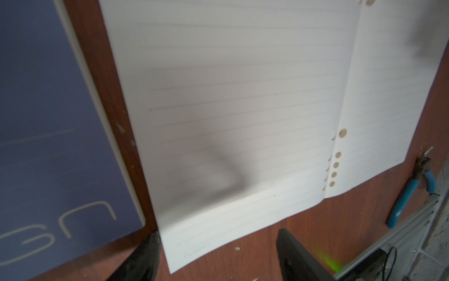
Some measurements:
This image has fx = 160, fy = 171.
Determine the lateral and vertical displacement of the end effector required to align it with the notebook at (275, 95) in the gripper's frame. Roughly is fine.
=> Right 3 centimetres, then up 7 centimetres.
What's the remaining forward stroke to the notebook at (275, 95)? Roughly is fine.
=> 4 centimetres.
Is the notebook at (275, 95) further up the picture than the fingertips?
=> Yes.
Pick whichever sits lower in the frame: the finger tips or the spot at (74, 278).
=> The spot at (74, 278).
